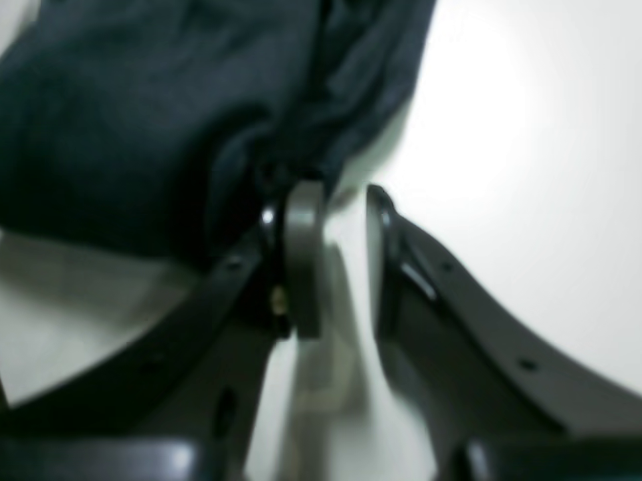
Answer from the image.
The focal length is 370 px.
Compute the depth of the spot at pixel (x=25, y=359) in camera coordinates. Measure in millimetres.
Roughly 174 millimetres

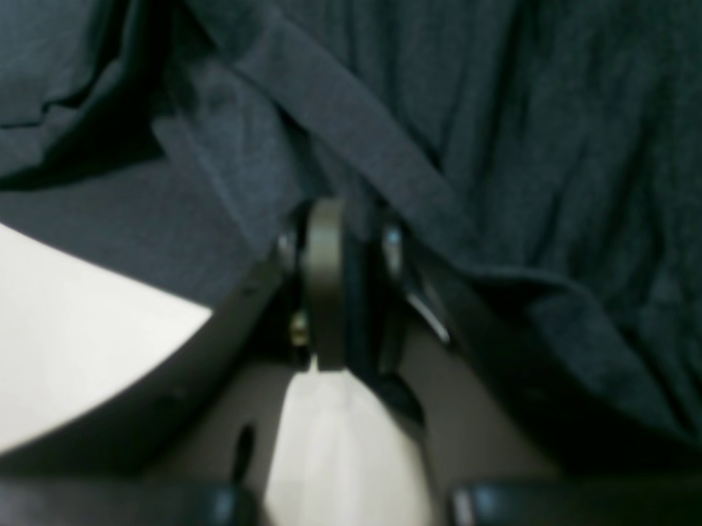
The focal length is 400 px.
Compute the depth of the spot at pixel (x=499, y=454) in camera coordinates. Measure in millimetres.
Roughly 56 millimetres

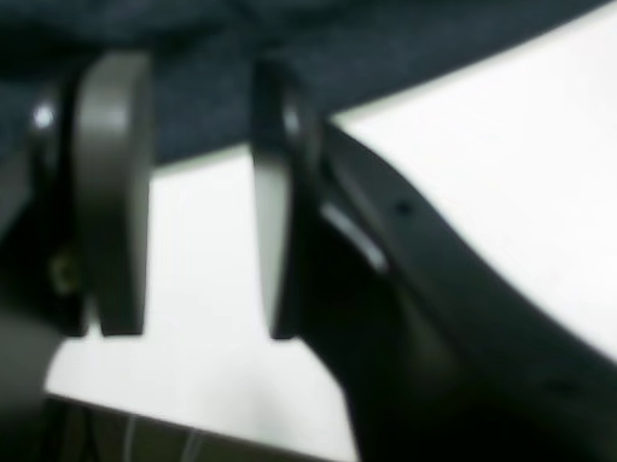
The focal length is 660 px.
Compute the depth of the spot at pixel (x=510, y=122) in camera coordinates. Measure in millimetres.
Roughly 187 millimetres

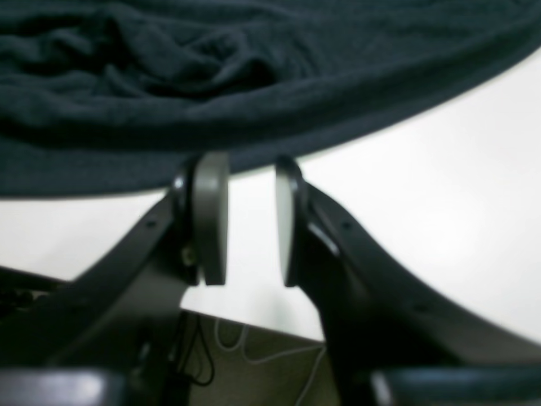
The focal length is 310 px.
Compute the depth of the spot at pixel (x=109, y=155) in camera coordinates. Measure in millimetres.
Roughly 158 millimetres

